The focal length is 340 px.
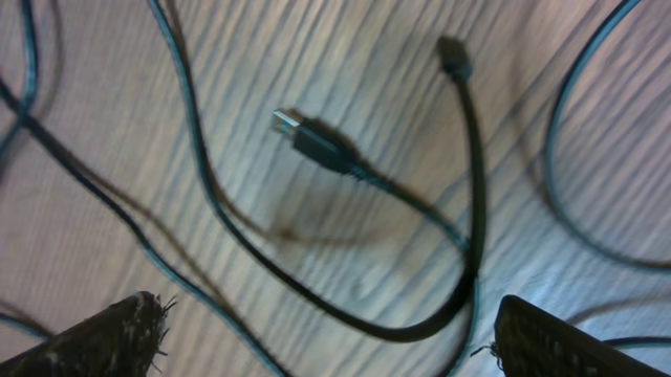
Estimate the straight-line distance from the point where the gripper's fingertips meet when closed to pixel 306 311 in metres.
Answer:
0.085

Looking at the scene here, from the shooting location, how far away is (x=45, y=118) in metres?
0.180

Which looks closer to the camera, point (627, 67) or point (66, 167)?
point (627, 67)

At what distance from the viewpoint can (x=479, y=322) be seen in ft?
0.528

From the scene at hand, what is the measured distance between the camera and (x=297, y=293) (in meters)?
0.173

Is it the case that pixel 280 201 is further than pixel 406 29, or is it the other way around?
pixel 280 201

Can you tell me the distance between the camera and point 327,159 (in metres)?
0.157

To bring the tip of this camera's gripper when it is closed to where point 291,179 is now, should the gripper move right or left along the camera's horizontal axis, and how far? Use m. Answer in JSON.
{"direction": "left", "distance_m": 0.019}

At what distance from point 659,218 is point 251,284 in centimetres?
18.7

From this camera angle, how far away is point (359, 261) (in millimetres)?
165

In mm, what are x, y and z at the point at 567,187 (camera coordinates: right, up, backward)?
(102, 0, -146)

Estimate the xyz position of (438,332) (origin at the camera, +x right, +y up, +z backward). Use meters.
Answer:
(0.052, -0.071, -0.165)

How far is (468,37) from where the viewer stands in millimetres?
143

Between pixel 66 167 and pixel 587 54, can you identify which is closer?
pixel 587 54

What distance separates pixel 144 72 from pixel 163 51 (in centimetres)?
1.5

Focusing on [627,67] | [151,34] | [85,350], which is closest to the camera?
[85,350]

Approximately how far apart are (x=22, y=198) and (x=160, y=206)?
8.6 centimetres

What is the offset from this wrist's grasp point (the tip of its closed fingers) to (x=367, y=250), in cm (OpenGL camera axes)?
(1.7, 0.4, -6.9)

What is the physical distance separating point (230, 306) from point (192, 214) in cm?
5.3

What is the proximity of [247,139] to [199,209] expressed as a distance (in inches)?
1.77

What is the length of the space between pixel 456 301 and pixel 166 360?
16.3 cm

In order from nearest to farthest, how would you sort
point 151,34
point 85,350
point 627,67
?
point 85,350
point 627,67
point 151,34

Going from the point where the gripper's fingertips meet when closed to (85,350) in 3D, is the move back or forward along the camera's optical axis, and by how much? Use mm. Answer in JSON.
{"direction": "back", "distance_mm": 30}

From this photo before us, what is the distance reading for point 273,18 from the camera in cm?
15.4

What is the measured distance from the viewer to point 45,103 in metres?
0.178

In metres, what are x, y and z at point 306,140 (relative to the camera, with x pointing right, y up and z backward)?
(-0.012, 0.021, -0.155)

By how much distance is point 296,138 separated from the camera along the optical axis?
0.156 m
